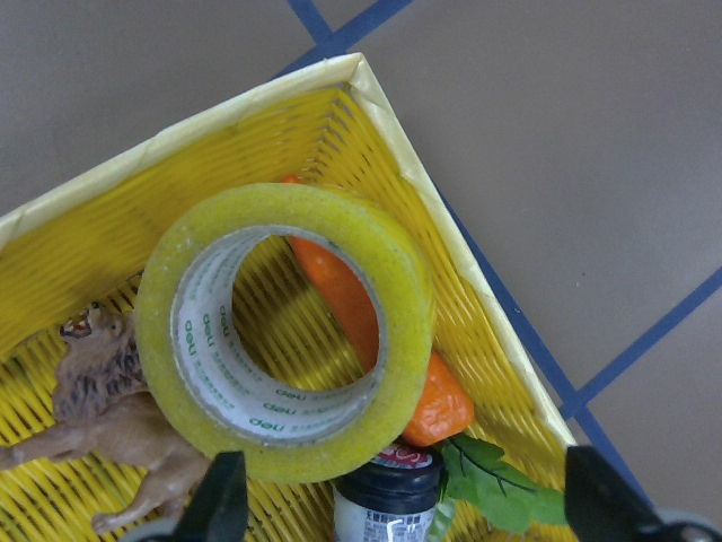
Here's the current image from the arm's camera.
Prompt: Using the wrist camera's axes, express the position of the tape at (297, 435) relative to the basket weave at (322, 124) as left/right, up/down and forward/back distances. [centimetres] Round it.
Response: Left by 1 centimeter / down by 12 centimeters / back by 2 centimeters.

Prompt: Is the tape wider than 20 centimeters in width?
Response: No.

